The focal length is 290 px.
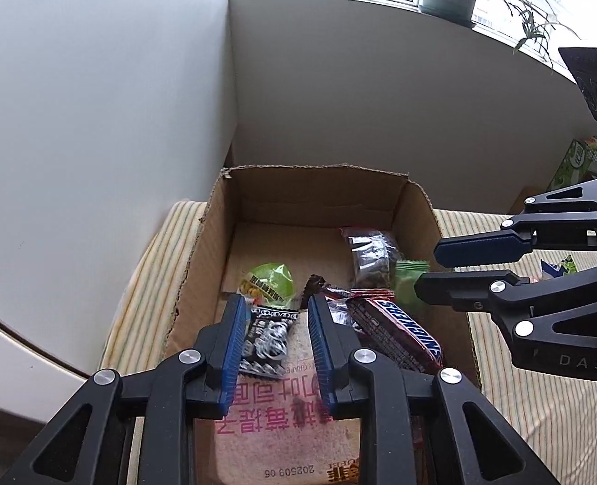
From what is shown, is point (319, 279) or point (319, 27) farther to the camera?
point (319, 27)

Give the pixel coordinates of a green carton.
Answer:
(580, 161)

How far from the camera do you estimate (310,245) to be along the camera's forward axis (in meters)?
0.250

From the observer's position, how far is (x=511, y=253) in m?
0.122

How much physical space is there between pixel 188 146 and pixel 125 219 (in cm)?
17.2

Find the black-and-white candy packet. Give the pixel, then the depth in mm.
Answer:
[266,343], 145 mm

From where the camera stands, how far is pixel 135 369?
0.551 feet

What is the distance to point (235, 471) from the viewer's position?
107 millimetres

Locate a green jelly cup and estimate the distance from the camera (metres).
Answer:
(271,285), 0.199 metres

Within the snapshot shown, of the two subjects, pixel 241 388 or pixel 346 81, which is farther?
pixel 346 81

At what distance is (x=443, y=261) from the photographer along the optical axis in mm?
156

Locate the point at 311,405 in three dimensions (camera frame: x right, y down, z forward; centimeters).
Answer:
(0.8, 8.0, 12.5)

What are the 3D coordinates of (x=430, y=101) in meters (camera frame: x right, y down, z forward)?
(0.329, -0.336, 0.581)

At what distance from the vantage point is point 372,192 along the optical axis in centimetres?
24.1

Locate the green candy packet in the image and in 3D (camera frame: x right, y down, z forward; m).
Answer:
[410, 280], at (0.059, 0.020, 0.141)

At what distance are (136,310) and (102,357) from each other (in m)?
0.050

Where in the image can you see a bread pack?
(282,431)

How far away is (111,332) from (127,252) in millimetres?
69

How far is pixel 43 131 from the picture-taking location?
99 millimetres

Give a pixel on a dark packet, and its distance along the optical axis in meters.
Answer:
(371, 254), 0.207 meters

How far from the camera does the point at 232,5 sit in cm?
41.8

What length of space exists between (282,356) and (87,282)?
13.8cm

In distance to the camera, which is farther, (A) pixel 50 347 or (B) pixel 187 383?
(A) pixel 50 347
